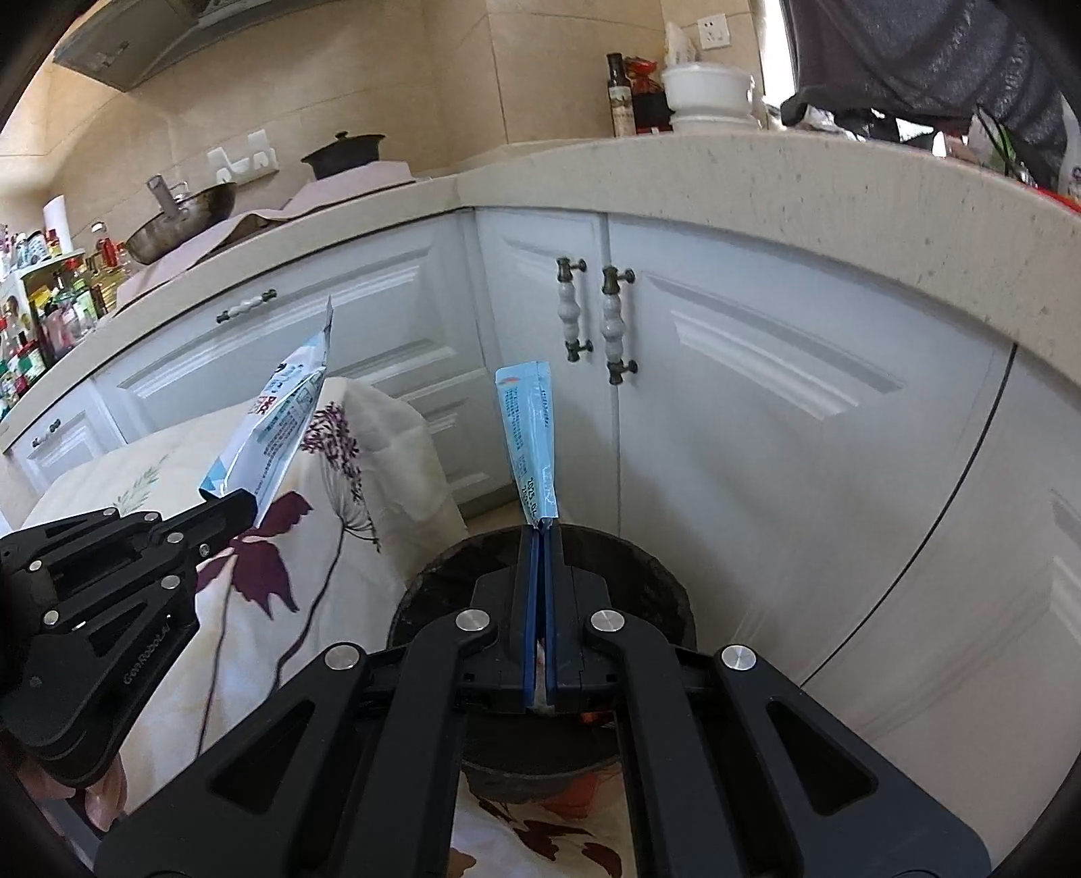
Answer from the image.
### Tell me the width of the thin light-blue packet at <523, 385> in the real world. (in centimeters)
1.6 cm

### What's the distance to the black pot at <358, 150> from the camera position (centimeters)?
68.4 cm

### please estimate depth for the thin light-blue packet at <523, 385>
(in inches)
6.4 in

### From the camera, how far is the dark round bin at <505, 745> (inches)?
13.0 in

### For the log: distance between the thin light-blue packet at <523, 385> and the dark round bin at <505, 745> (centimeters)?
36.9 cm

